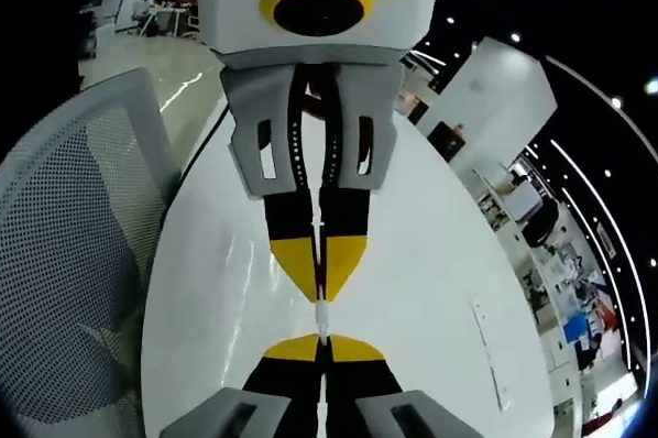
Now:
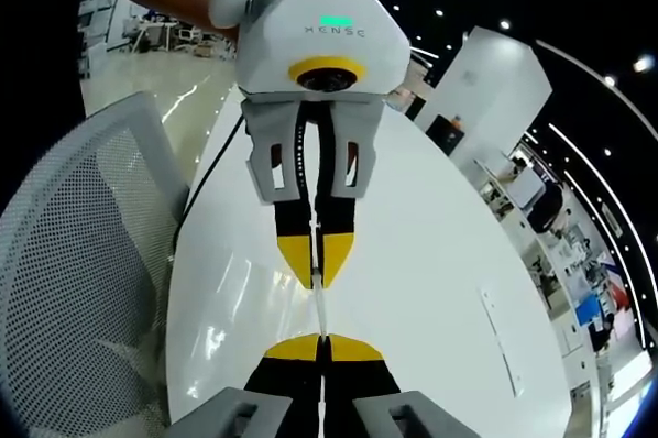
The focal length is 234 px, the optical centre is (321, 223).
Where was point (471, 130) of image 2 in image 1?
[472, 139]
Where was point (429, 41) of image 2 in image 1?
[438, 47]
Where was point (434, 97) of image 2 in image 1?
[437, 103]
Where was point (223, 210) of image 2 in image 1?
[215, 198]
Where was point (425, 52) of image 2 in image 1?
[432, 58]
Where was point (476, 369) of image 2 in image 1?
[464, 380]
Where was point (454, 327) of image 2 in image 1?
[445, 336]
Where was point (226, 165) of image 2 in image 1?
[222, 152]
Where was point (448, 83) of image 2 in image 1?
[453, 90]
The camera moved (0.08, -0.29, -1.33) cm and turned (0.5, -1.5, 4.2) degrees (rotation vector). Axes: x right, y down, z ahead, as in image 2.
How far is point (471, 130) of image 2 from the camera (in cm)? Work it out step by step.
In image 1: (472, 139)
Lens distortion: too large to triangulate
Depth by eye ≈ 203.8 cm
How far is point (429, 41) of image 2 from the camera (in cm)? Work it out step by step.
In image 1: (438, 47)
Lens distortion: too large to triangulate
Depth by eye ≈ 379.4 cm
